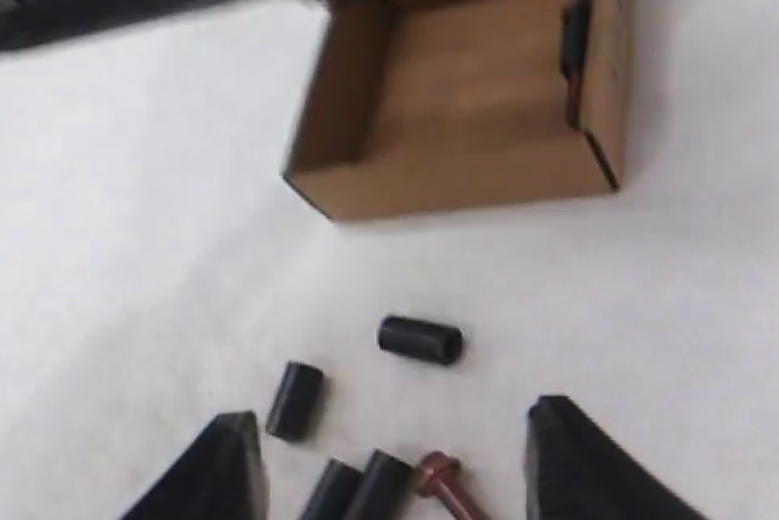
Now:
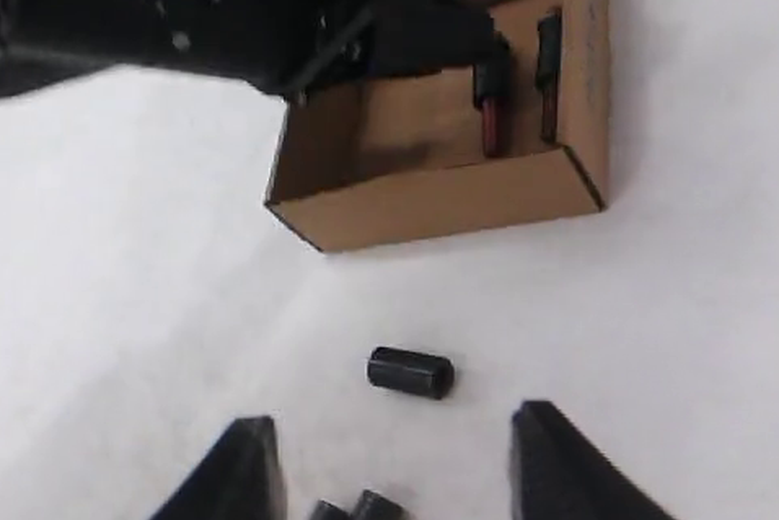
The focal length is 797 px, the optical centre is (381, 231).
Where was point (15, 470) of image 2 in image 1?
[22, 419]
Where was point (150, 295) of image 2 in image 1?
[161, 255]
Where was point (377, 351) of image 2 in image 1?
[387, 320]
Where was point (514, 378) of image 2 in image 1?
[523, 349]
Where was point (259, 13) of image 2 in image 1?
moved
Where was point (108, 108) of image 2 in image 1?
[118, 68]
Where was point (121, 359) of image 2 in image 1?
[130, 316]
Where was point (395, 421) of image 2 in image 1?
[405, 386]
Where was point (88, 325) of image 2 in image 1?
[97, 281]
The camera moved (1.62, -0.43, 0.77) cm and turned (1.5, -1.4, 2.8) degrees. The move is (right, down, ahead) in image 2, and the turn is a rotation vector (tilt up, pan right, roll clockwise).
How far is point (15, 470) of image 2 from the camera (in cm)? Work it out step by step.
In image 1: (22, 419)
Lens distortion: small
Without the rotation = (22, 419) rotated by (-1.5, 1.4, -2.8) degrees = (53, 456)
Shift in x = 53 - 15 = 38 px
Pixels from centre = 53 - 381 = -328 px
Depth = (focal length × move right - pixels from centre × move ahead) / shift = (797 × 1.62 - (-328) × 0.77) / 38 = (1291.14 - (-252.56)) / 38 = 1543.7 / 38 = 40.6 cm
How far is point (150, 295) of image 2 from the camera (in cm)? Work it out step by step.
In image 1: (161, 255)
Lens distortion: small
Without the rotation = (161, 255) rotated by (-1.5, 1.4, -2.8) degrees = (183, 286)
Shift in x = 183 - 150 = 33 px
Pixels from centre = 183 - 381 = -198 px
Depth = (focal length × move right - pixels from centre × move ahead) / shift = (797 × 1.62 - (-198) × 0.77) / 33 = (1291.14 - (-152.46)) / 33 = 1443.6 / 33 = 43.7 cm
